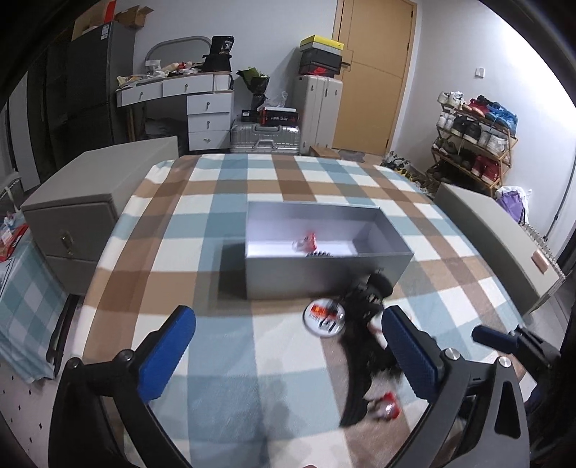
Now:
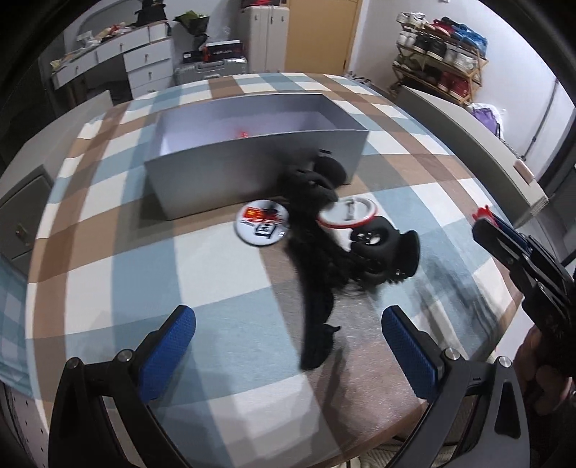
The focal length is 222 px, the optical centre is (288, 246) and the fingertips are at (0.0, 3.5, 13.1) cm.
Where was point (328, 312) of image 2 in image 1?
[366, 390]
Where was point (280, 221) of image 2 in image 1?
[338, 319]
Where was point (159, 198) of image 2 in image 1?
[247, 286]
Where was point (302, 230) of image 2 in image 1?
[354, 328]
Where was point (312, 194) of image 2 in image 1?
[368, 306]
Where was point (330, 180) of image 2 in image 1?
[380, 292]
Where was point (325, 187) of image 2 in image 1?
[377, 299]
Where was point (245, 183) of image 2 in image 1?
[315, 285]
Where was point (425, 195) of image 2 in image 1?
[448, 299]
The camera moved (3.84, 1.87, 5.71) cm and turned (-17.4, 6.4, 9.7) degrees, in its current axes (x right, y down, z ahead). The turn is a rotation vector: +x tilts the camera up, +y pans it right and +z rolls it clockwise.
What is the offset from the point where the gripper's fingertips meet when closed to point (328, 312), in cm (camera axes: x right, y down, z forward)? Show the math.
Match in image 1: (366, 390)
Lens distortion: too large to triangulate
Estimated depth ≈ 13.8 cm
Right of the camera ≈ 2.6 cm
Down from the camera ≈ 4.3 cm
Offset = (right, down, depth) − fingertips = (2.6, 4.3, 13.8) − (0.0, 3.5, 13.1) = (2.6, 0.8, 0.7) cm
Is that point where the fingertips would close? maybe
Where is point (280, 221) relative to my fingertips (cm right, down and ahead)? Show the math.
Match in image 1: (338, 319)
Lens distortion: too large to triangulate
Estimated depth ≈ 17.2 cm
Right of the camera = (x − centre x) × depth / focal length = (280 − 288) × 17.2 / 222 = -0.6 cm
Down from the camera = (y − centre y) × depth / focal length = (221 − 246) × 17.2 / 222 = -1.9 cm
Offset = (right, down, depth) − fingertips = (-0.6, -1.9, 17.2) − (0.0, 3.5, 13.1) = (-0.6, -5.4, 4.1) cm
Is that point where the fingertips would close? no
